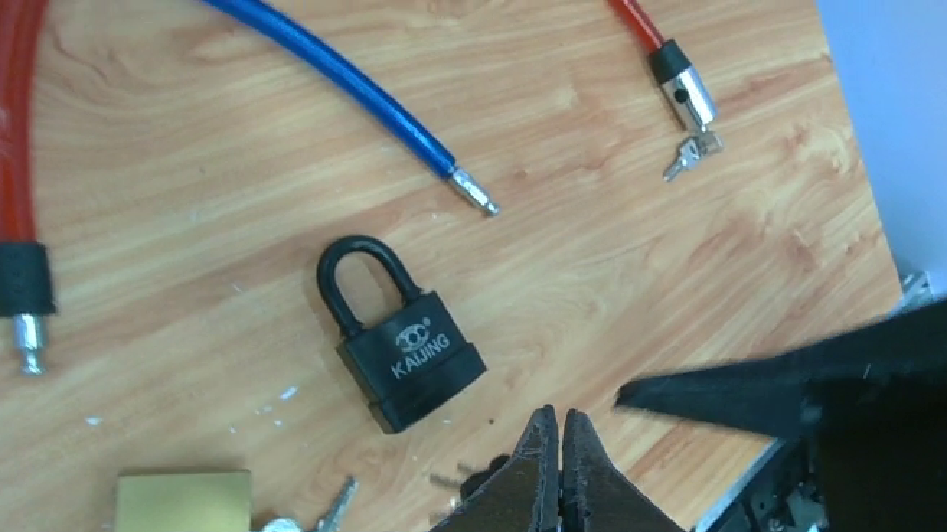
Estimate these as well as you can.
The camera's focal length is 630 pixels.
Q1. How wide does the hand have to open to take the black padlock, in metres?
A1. 0.051 metres

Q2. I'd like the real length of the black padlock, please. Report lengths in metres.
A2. 0.086 metres

